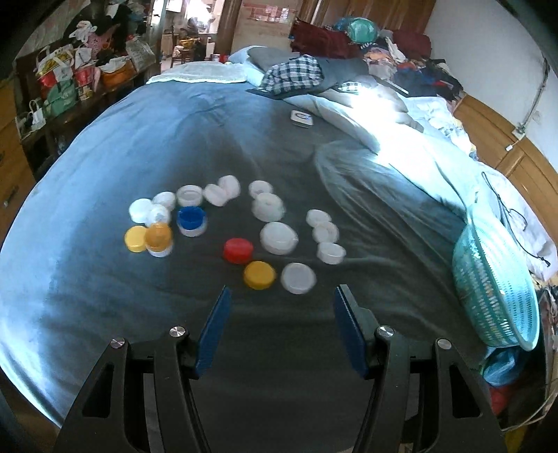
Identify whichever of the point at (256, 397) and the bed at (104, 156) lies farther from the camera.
bed at (104, 156)

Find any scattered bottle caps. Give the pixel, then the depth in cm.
(238, 251), 21.3 cm

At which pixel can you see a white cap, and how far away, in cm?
(298, 277), 21.3 cm

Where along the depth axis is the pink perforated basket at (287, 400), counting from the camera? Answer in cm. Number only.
not visible

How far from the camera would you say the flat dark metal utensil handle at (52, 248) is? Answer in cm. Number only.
not visible

